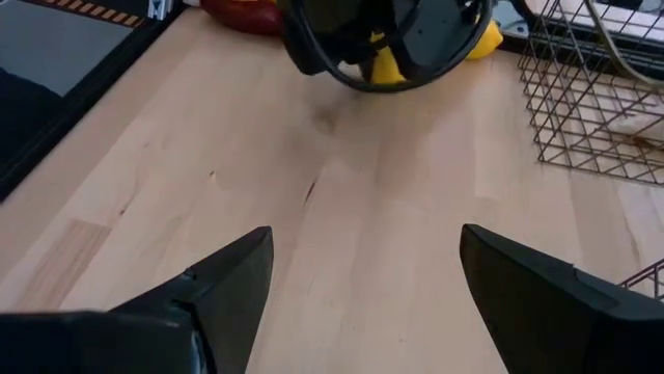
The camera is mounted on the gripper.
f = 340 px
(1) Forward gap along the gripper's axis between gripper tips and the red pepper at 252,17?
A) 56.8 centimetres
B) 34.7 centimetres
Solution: B
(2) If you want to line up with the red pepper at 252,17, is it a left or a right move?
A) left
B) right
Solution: A
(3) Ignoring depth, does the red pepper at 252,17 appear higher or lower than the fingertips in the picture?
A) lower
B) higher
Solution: B
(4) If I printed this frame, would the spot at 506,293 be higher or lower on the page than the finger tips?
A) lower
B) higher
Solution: A
